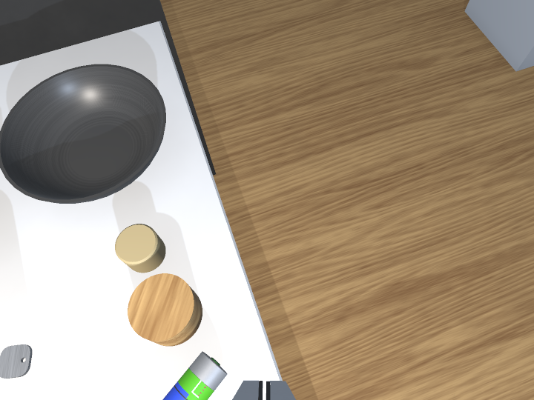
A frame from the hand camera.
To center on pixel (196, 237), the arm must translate left.
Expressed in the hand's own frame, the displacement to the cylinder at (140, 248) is 4.2 inches to the left, 0.2 inches up and 8.8 inches forward.
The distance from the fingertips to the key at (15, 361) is 11.9 inches.
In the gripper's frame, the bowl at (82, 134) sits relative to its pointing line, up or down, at 4.4 inches up.
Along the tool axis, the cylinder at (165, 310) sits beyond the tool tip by 7.5 inches.
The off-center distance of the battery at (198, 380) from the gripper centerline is 1.9 inches to the left.
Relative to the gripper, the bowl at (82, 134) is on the left.
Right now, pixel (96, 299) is 11.0 inches from the gripper tips.
